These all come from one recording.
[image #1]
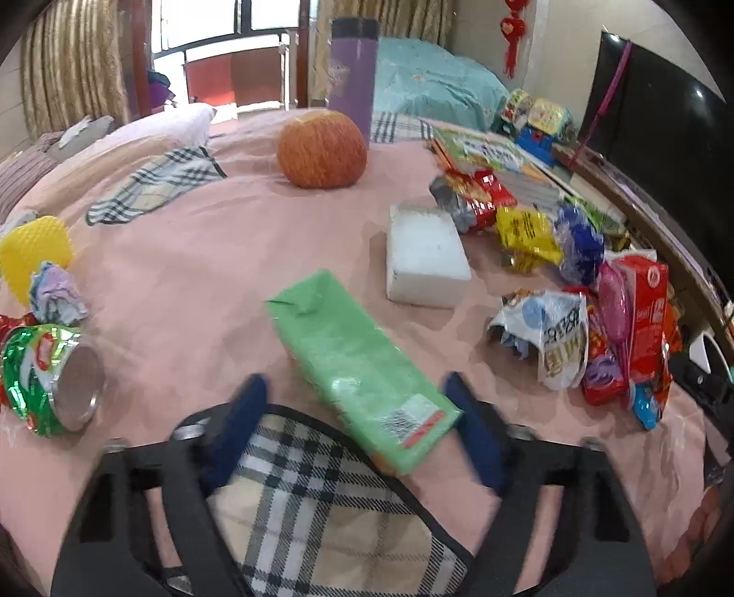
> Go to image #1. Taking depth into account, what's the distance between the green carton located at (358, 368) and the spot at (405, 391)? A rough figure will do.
19mm.
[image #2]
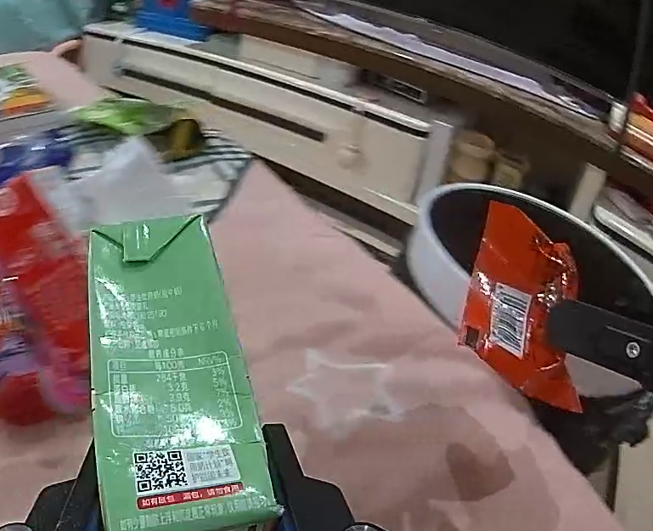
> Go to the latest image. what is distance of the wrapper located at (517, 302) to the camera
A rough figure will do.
185mm.
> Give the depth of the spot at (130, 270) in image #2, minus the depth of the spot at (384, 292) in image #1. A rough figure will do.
-67mm.
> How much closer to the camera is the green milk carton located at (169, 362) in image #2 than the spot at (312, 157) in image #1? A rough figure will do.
136mm.
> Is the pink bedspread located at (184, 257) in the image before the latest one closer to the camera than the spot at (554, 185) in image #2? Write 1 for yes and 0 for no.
1
